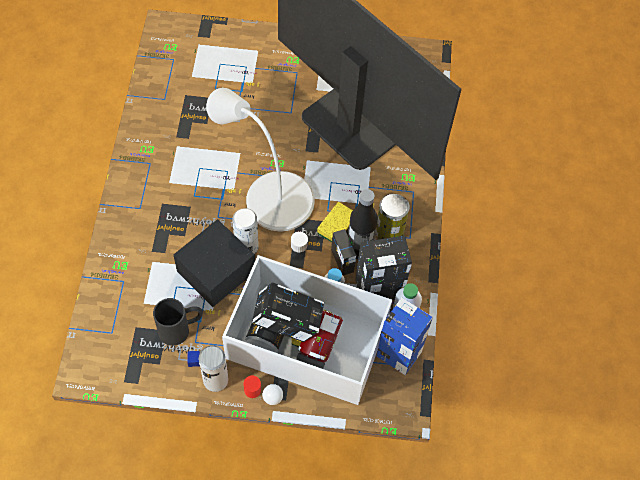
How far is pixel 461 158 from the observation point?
3.254 metres

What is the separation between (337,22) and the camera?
2.164 metres

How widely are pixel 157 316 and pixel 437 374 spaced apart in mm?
1078

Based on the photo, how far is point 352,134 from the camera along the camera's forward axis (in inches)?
93.63

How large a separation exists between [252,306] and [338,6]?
67.5 centimetres

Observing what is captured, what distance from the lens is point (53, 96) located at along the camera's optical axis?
130.74 inches

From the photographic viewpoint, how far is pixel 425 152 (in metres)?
2.215

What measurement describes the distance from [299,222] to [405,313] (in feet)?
1.334

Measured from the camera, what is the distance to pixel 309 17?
2.247 metres

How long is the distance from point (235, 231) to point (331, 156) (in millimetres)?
357

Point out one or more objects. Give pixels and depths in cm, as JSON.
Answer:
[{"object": "monitor", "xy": [369, 84], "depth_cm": 222.2}, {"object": "can", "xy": [213, 368], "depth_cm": 196.7}]

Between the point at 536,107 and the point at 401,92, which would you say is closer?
the point at 401,92

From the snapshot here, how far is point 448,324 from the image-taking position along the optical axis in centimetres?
296.9

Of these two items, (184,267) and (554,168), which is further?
(554,168)

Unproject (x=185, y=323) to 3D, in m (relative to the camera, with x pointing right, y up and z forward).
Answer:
(-0.283, -0.176, 2.084)

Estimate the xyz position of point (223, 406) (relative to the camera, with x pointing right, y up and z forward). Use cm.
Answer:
(-20.1, -34.8, 206.8)

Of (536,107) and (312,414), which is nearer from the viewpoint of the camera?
(312,414)

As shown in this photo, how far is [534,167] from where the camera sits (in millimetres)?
3247
